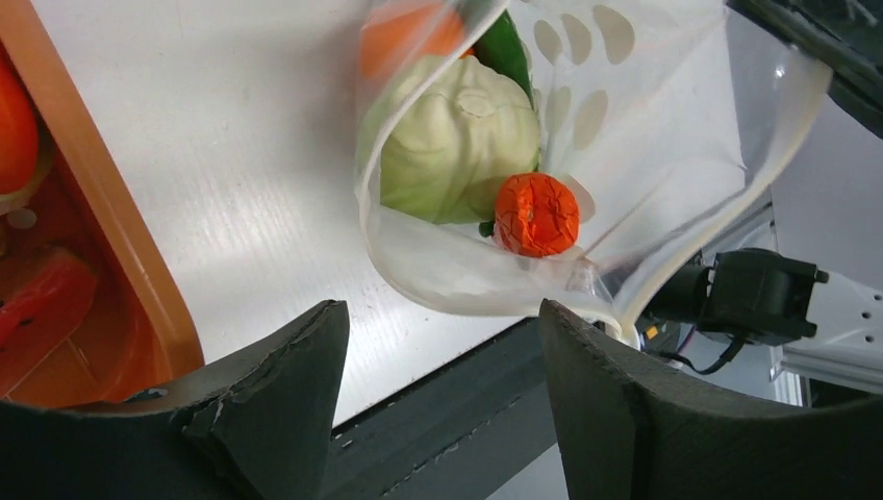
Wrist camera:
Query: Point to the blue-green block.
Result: not found
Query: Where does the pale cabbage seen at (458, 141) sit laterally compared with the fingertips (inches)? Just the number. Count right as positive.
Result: 0.3
